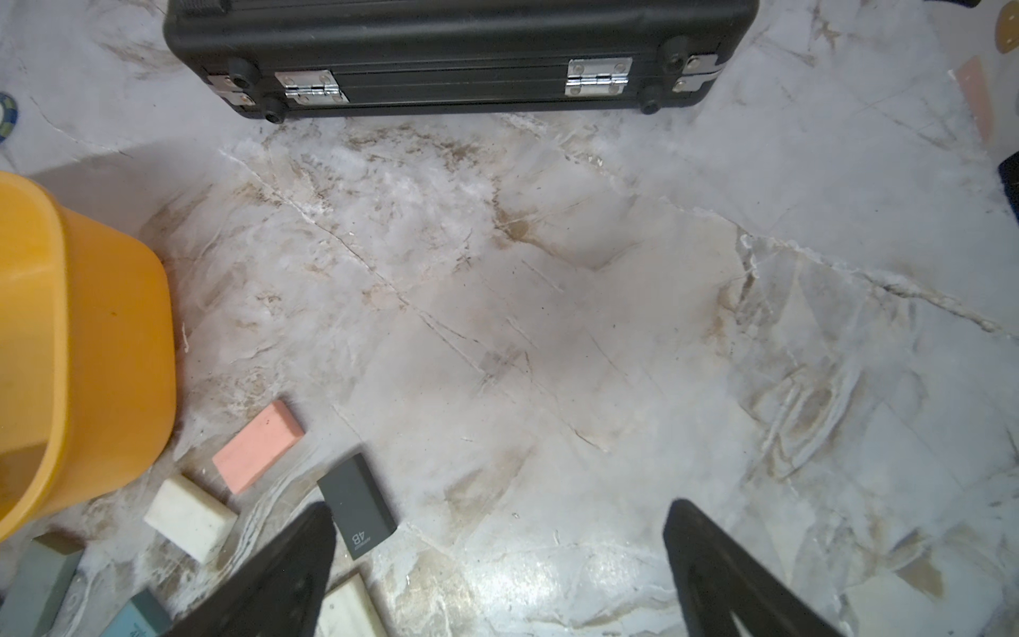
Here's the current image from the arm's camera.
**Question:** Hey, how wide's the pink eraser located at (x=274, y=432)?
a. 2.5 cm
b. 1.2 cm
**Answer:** a.

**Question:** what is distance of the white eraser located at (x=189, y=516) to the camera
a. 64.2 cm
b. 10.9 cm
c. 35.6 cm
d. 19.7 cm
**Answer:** d.

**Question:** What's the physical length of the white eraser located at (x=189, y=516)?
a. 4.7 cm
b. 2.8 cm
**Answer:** a.

